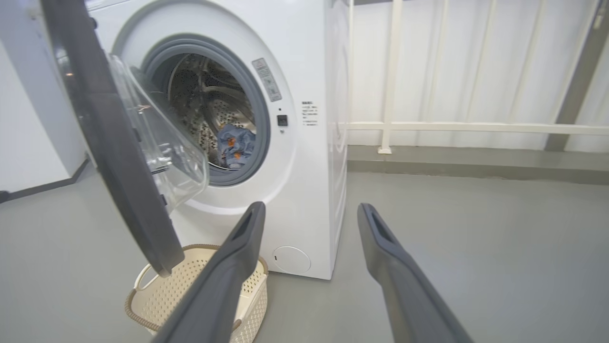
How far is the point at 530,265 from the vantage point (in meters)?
0.607

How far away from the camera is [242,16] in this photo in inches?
15.00

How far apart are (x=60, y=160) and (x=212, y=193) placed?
58.68 inches

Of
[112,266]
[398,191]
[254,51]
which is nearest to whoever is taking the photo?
[254,51]

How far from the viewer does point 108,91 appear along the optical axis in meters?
0.226

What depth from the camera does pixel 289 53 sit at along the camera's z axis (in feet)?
1.298

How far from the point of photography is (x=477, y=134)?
1118 millimetres

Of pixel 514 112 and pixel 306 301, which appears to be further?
pixel 514 112

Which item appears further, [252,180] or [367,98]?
[367,98]

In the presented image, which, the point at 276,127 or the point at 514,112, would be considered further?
the point at 514,112

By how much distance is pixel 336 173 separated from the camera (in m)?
0.574

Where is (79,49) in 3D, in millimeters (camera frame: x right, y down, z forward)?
(-215, -114, 215)

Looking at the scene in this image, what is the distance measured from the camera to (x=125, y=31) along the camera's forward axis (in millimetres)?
450

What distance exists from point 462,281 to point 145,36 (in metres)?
0.911

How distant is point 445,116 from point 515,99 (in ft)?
0.884

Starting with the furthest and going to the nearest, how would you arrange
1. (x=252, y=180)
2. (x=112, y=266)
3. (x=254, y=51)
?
(x=112, y=266) > (x=252, y=180) > (x=254, y=51)

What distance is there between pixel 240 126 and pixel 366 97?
71.0cm

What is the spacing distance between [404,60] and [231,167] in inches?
35.54

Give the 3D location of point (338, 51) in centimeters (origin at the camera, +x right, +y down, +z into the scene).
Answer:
(7.4, -25.0, 50.0)

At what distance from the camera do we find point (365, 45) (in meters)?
1.050

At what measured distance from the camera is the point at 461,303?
1.764 ft

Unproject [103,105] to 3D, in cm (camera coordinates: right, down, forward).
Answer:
(-19.2, -6.1, 21.9)

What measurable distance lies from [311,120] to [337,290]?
43.9 cm
